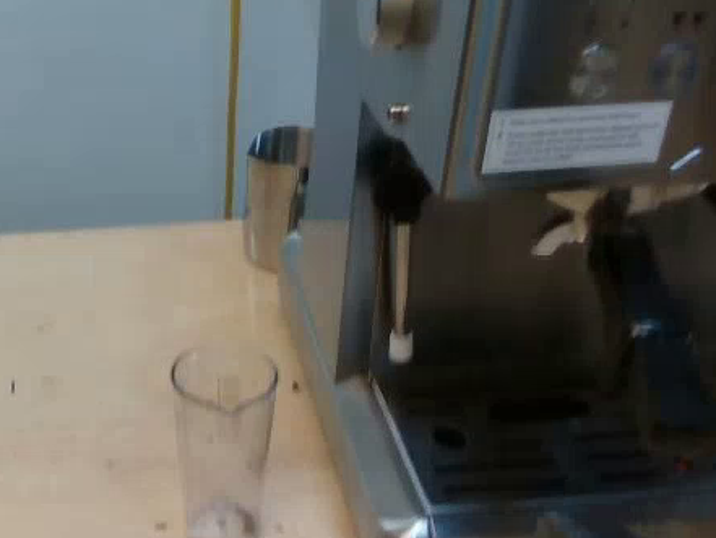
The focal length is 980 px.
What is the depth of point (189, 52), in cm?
104.2
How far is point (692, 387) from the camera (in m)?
0.33
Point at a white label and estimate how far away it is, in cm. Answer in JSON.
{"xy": [619, 134], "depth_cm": 37.0}
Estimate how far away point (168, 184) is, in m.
1.12
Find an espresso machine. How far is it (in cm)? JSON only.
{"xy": [500, 267], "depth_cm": 52.4}
